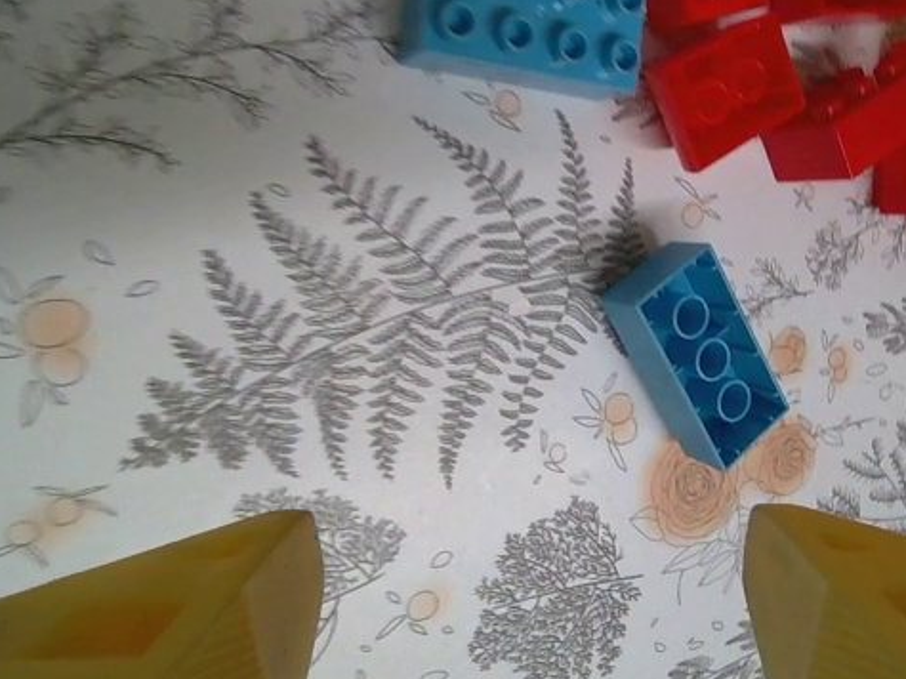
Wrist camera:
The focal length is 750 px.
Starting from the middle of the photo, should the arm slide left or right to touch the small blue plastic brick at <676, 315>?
Right
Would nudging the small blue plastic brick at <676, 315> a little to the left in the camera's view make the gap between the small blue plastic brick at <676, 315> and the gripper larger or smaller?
Smaller
